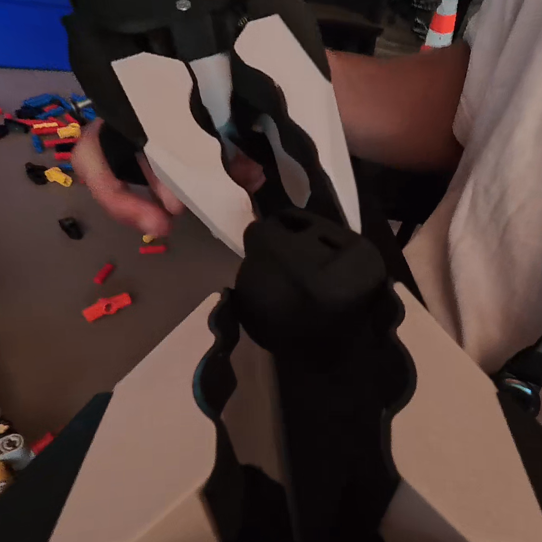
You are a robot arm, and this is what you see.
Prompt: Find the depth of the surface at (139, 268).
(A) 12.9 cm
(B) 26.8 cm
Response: B

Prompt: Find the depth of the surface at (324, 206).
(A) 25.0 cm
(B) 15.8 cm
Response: B

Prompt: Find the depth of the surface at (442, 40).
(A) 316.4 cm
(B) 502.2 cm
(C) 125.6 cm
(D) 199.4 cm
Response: D

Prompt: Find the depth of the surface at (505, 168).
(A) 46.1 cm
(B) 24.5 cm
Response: B

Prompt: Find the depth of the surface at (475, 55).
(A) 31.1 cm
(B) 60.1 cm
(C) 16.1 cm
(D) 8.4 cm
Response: A

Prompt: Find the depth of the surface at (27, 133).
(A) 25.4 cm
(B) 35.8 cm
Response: B

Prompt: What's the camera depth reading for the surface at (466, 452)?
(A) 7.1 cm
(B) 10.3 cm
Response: A

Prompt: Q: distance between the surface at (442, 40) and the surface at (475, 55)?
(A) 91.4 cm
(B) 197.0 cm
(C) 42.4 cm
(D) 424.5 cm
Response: B

